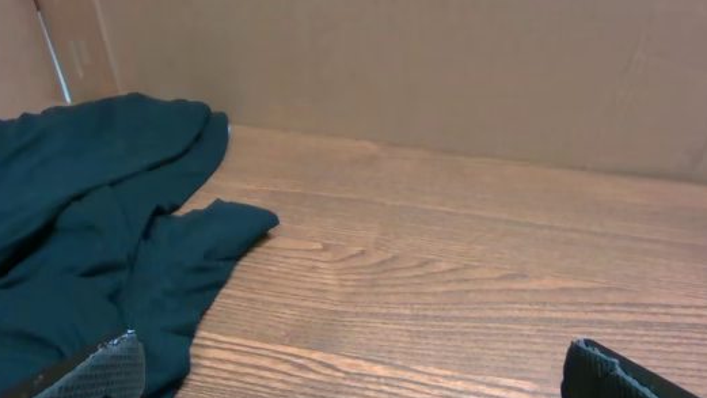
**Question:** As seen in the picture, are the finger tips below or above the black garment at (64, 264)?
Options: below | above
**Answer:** below

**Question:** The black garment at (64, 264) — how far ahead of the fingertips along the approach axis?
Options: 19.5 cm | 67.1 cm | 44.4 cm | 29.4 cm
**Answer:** 19.5 cm

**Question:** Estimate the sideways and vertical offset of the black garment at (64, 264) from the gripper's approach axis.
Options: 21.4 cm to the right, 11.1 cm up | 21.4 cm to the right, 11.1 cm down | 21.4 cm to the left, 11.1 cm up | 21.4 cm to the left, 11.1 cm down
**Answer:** 21.4 cm to the left, 11.1 cm down

